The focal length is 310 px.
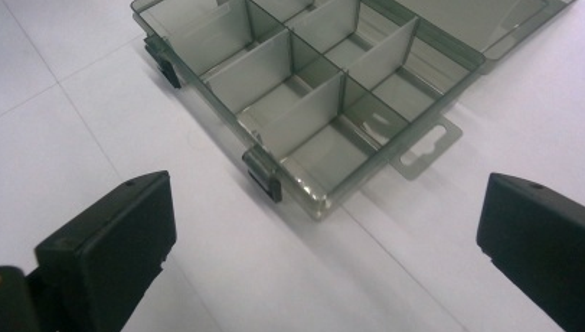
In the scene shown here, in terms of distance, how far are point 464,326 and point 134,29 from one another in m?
0.315

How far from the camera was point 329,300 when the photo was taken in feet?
0.532

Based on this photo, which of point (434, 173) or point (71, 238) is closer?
point (71, 238)

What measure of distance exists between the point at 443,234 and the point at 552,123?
0.360 ft

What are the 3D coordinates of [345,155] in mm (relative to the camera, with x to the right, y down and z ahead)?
(33, -7, 198)

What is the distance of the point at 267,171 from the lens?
16.1cm

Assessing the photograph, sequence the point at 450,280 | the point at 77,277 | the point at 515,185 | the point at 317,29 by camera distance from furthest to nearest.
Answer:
the point at 317,29, the point at 450,280, the point at 515,185, the point at 77,277

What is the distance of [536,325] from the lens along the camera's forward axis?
150mm

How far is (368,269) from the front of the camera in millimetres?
168

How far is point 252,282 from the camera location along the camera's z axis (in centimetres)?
16.9

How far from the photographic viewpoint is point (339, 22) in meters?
0.222

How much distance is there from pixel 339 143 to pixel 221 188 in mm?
80

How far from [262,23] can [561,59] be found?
0.214 m

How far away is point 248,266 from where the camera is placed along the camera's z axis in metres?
0.173

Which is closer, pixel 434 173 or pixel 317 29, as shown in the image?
pixel 434 173

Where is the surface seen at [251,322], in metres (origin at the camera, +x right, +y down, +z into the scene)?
(-0.021, 0.080, 0.160)

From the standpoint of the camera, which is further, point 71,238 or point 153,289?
point 153,289

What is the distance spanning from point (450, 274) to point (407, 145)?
0.072m

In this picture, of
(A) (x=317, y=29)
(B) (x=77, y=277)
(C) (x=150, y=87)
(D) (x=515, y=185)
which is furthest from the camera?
(C) (x=150, y=87)

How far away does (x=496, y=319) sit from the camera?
0.152 m

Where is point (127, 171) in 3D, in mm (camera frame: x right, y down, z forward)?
(-108, 3, 206)

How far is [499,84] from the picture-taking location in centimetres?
21.5

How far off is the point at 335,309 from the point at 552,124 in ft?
0.592
